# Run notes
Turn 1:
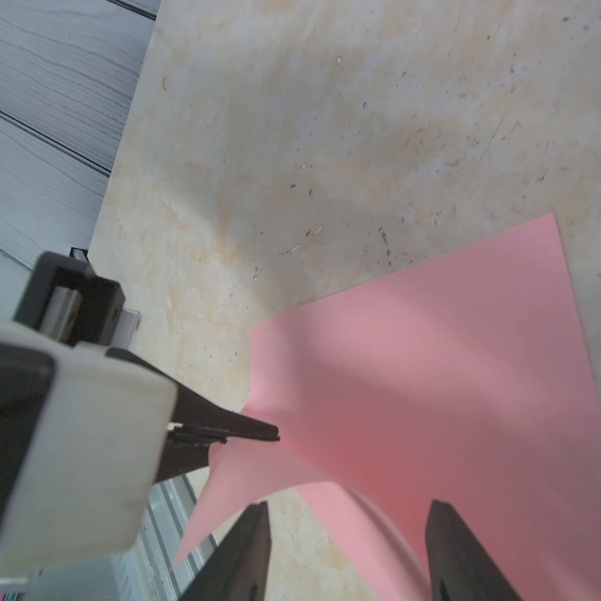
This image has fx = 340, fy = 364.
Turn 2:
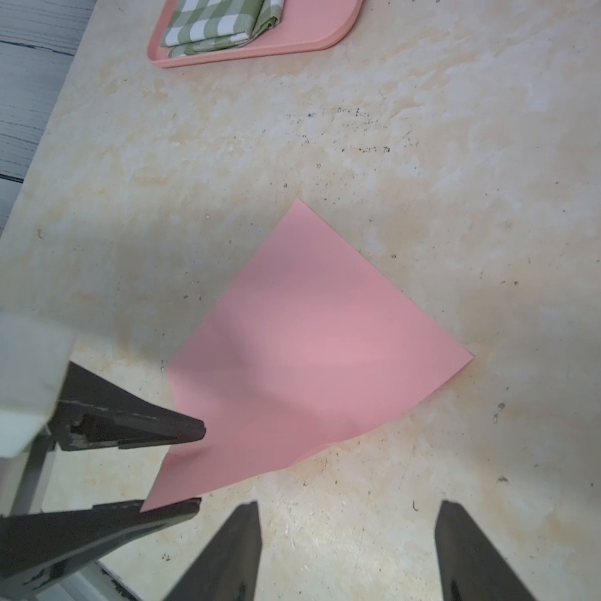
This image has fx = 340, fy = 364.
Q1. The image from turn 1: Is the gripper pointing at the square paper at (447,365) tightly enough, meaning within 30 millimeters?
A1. no

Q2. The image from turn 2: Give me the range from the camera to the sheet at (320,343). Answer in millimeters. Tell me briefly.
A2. 246 millimeters, roughly.

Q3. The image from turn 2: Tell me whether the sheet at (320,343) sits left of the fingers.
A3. yes

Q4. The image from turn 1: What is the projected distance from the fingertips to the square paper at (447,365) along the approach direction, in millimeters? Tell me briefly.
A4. The square paper at (447,365): 57 millimeters.

